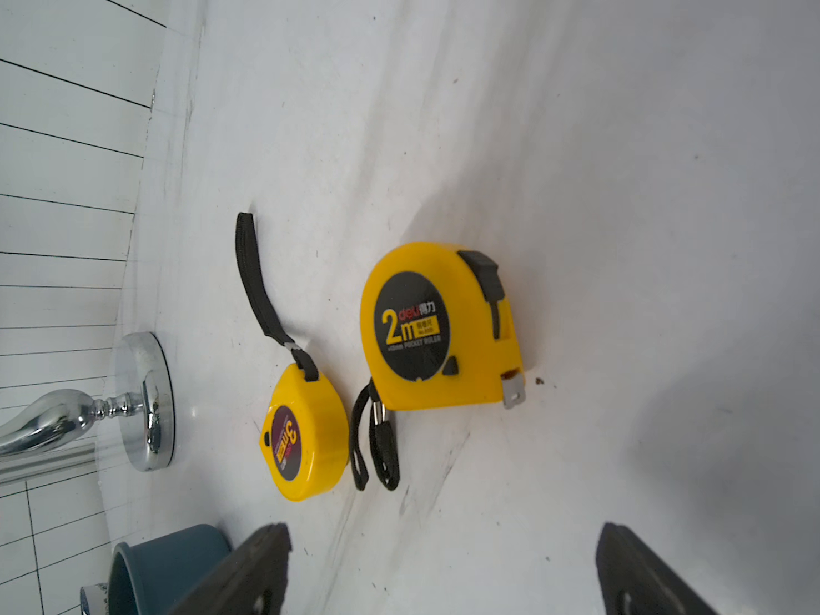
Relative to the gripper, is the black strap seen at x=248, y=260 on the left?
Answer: Yes
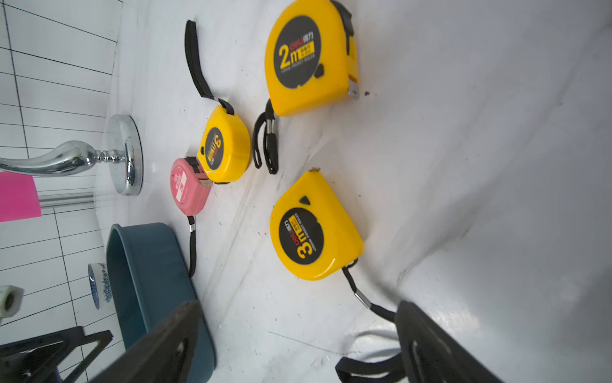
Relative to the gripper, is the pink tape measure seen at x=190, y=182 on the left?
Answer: Yes
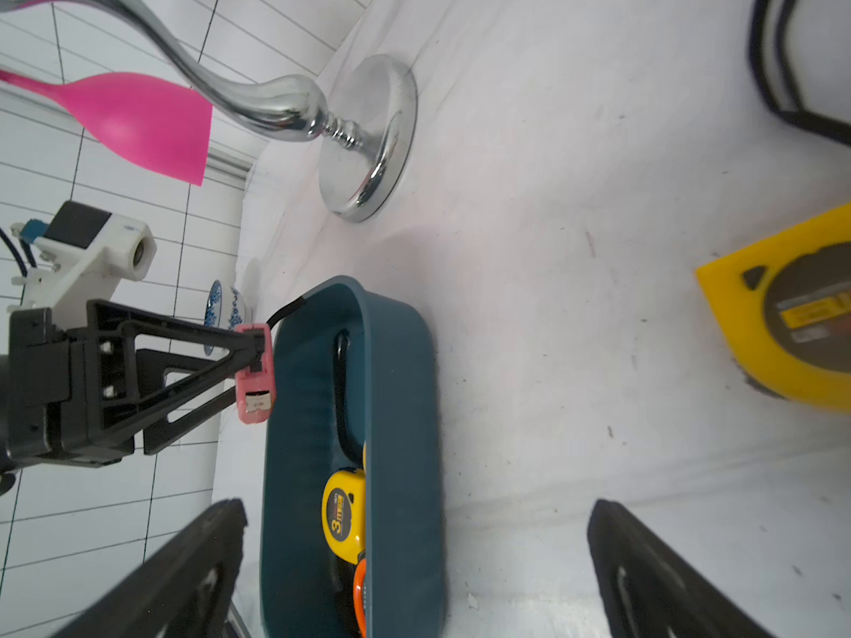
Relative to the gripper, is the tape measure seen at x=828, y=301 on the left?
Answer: No
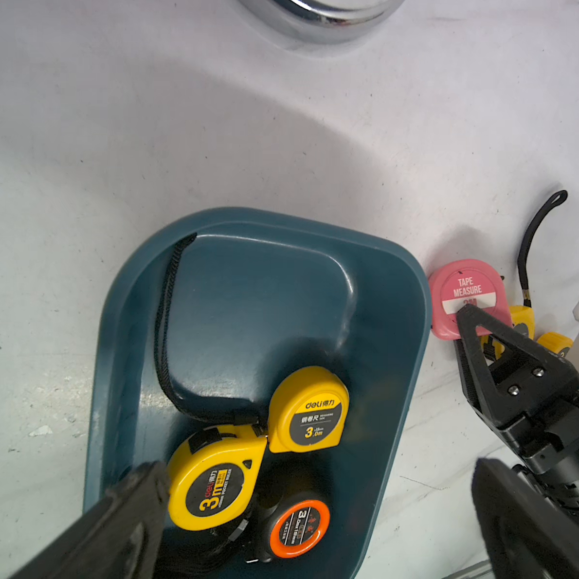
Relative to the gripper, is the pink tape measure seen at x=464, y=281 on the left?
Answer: No
